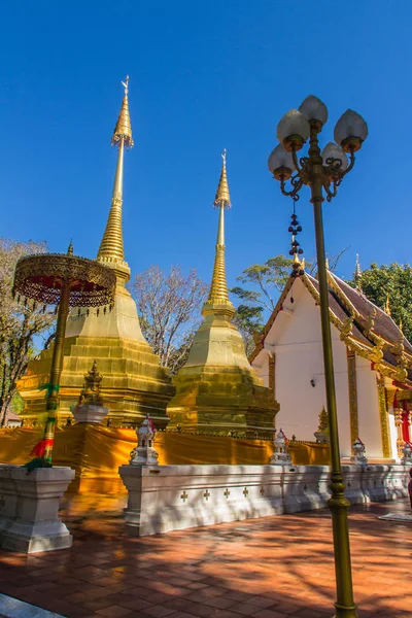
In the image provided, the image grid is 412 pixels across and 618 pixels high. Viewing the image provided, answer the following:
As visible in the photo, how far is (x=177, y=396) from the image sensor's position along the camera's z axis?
17984mm

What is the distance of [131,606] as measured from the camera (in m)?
3.87

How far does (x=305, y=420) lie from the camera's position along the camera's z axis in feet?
68.3

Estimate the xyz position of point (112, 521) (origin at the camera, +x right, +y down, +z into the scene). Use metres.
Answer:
(-1.35, 3.08, 7.26)

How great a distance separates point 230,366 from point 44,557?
13105mm

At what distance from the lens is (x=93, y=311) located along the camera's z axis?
15.5 meters

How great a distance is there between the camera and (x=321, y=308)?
4059 millimetres

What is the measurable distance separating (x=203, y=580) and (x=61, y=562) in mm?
1495

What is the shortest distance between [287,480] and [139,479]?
4.27 metres

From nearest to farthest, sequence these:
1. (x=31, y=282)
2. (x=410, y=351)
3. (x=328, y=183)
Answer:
(x=328, y=183), (x=31, y=282), (x=410, y=351)

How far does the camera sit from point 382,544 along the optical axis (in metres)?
6.75

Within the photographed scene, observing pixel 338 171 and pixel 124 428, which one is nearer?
pixel 338 171

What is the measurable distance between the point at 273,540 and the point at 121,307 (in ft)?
34.0

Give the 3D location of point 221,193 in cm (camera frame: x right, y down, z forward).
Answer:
(70, -511, 2214)

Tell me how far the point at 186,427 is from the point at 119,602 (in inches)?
517

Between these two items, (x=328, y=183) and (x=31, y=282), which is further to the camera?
(x=31, y=282)

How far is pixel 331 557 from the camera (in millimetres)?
5707

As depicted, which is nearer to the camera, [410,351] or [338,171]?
[338,171]

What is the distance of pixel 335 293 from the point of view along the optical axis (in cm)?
2314

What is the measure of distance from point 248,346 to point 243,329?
149cm

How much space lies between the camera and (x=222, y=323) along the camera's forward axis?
766 inches

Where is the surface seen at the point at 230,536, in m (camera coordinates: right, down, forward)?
(0.33, 3.08, 6.80)

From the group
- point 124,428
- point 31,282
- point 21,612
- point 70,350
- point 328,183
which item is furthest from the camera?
point 70,350
